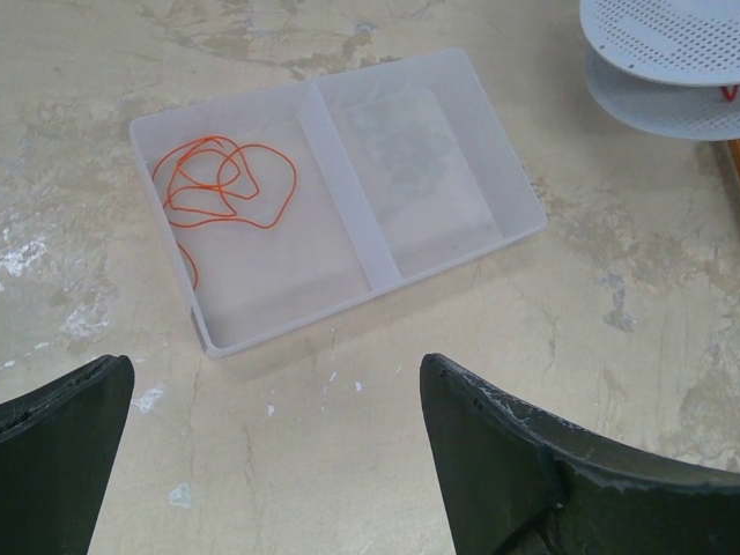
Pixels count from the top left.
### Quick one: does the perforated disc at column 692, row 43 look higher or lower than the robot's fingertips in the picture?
Higher.

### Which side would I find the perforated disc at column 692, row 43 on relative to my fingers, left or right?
Right.

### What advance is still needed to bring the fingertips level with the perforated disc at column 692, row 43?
271 mm.

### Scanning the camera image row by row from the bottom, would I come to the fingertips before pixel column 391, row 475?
No.

